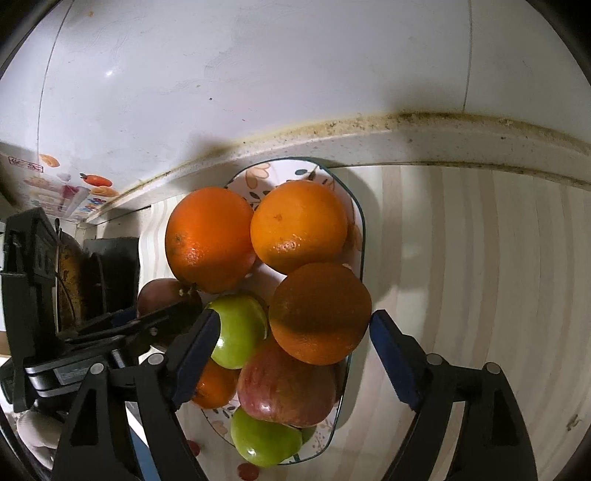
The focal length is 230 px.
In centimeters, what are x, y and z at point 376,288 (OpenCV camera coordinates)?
(5.9, 2.6, 15.8)

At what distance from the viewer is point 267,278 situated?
0.19 metres

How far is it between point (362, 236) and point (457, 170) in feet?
0.32

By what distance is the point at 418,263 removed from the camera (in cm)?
14.6

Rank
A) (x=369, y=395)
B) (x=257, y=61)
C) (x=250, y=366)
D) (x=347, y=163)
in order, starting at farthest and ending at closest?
(x=347, y=163) > (x=369, y=395) > (x=250, y=366) > (x=257, y=61)

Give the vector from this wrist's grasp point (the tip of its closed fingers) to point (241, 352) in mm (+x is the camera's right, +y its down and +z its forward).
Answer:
(-40, 36, 22)

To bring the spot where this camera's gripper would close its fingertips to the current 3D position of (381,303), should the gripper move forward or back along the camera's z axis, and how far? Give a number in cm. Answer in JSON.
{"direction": "forward", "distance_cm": 2.6}

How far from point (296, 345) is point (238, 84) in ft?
0.49

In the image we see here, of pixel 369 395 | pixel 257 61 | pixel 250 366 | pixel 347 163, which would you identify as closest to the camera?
pixel 257 61

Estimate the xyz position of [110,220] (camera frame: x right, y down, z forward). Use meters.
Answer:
(-0.494, -0.083, 0.466)

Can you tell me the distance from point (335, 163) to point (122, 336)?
205 mm

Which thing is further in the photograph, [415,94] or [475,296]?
[475,296]

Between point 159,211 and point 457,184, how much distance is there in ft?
1.24

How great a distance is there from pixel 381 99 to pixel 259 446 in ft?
0.82

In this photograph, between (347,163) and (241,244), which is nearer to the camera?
(241,244)

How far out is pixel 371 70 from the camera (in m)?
0.09

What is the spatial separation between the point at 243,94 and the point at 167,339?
17.2 centimetres

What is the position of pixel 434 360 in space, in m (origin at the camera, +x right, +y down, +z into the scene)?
(0.054, 0.042, 0.069)

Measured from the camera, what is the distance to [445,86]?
83 mm

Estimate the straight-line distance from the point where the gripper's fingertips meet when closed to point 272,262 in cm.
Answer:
3.6

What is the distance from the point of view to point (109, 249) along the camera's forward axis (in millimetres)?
424

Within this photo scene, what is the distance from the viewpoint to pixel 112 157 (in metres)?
0.19

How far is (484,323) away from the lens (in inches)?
4.54

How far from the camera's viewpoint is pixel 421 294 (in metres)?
0.14

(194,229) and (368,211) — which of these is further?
(368,211)

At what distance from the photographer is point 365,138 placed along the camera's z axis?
139 millimetres

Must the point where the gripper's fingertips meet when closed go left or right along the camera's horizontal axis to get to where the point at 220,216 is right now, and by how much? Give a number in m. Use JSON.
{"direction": "left", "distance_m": 0.051}
